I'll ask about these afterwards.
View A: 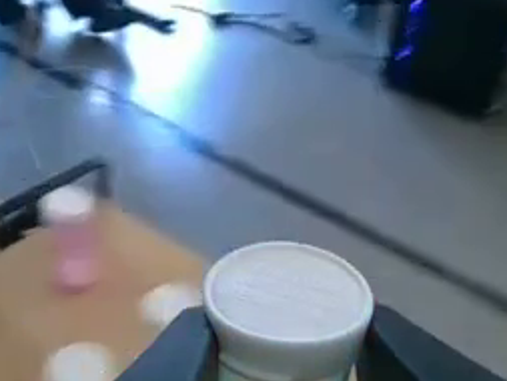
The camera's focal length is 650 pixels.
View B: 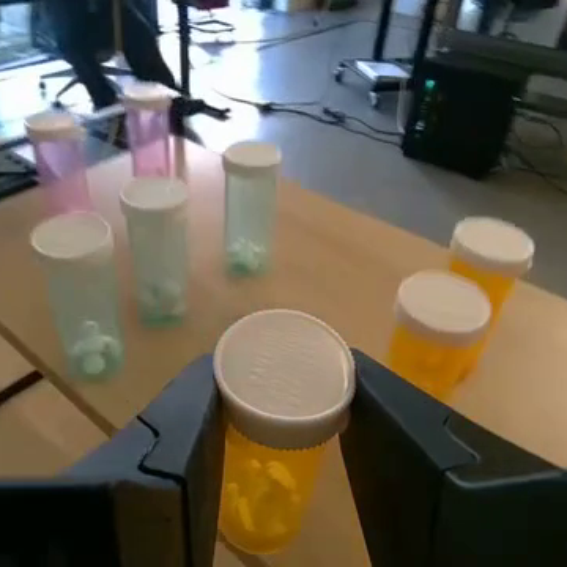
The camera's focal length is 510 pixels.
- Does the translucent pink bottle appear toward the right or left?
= left
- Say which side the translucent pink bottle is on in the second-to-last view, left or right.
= left
